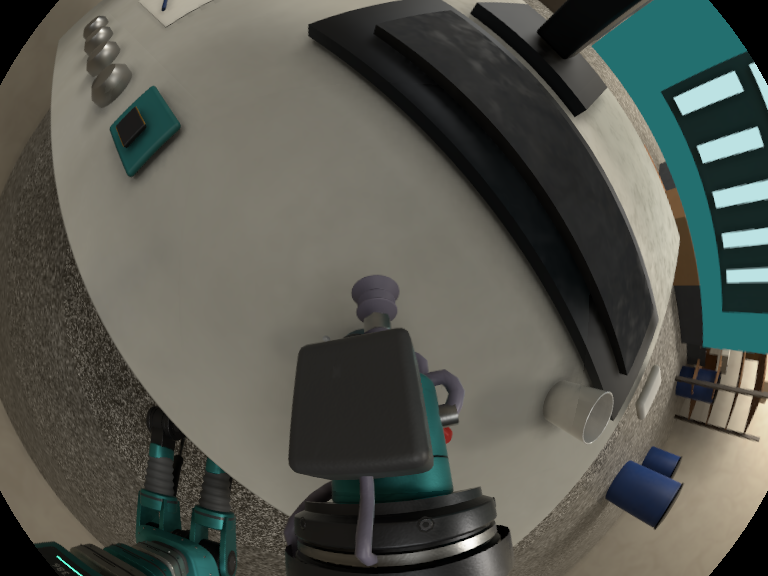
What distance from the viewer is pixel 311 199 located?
0.891 feet

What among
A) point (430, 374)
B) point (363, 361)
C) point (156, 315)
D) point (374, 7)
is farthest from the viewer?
point (374, 7)

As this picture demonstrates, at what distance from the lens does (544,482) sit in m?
0.352

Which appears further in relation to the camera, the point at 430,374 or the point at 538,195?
the point at 538,195

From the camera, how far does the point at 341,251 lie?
0.278 metres

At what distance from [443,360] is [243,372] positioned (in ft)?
0.768

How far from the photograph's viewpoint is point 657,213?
47.2cm

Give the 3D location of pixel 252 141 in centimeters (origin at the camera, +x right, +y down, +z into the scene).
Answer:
(-16.0, -17.8, 25.6)

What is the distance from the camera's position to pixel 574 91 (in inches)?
13.28

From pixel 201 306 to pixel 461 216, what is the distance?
0.328 meters

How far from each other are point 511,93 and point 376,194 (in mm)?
261

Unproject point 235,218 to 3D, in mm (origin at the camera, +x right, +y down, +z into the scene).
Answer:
(-166, -78, 253)

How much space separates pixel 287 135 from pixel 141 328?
0.302 m

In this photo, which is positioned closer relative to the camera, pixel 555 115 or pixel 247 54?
pixel 247 54

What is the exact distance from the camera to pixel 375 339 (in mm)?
65

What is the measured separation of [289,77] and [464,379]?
0.472 metres

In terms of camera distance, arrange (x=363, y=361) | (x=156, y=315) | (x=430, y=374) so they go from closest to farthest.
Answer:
1. (x=363, y=361)
2. (x=430, y=374)
3. (x=156, y=315)

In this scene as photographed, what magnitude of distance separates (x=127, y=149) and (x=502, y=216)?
519 millimetres

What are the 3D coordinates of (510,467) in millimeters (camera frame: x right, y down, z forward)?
(211, 300, 329)

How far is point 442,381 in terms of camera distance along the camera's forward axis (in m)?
0.092

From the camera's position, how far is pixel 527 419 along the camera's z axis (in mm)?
333

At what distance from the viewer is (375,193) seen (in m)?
0.287

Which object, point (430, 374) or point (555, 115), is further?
point (555, 115)
